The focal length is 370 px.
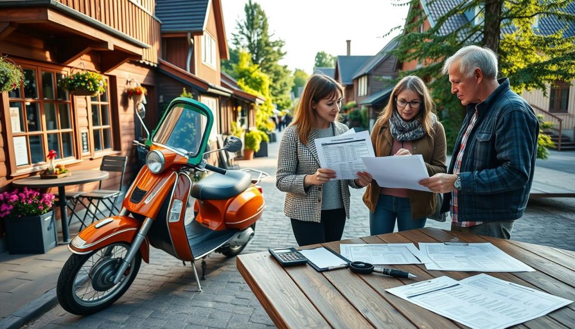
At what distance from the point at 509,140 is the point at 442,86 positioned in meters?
6.62

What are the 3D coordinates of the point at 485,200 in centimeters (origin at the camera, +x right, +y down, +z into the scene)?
(109, 20, 205)

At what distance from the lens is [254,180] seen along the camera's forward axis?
15.9 ft

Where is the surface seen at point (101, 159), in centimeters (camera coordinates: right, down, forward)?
(-342, -9, 682)

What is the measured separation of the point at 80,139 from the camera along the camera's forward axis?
6215 mm

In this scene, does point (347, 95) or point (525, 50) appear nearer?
point (525, 50)

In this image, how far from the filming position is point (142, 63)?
8.92m

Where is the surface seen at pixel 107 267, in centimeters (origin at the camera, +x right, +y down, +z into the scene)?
(-145, 83, 300)

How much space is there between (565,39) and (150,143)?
325 inches

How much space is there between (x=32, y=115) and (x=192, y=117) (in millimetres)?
3371

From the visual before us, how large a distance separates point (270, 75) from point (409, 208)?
4200 cm

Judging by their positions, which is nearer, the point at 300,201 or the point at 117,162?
the point at 300,201

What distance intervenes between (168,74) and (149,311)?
318 inches

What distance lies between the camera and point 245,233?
4.03 meters

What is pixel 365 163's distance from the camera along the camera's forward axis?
2209 millimetres

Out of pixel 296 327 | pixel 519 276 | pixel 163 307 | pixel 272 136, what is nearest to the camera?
pixel 296 327

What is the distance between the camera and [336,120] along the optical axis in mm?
2744

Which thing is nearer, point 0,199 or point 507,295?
point 507,295

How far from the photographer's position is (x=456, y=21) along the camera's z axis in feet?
57.2

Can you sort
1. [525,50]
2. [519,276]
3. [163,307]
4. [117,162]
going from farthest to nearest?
[525,50] > [117,162] > [163,307] > [519,276]

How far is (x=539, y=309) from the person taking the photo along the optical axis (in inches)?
52.3

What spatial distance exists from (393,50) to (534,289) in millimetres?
7901

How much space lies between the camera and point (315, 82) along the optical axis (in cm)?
243
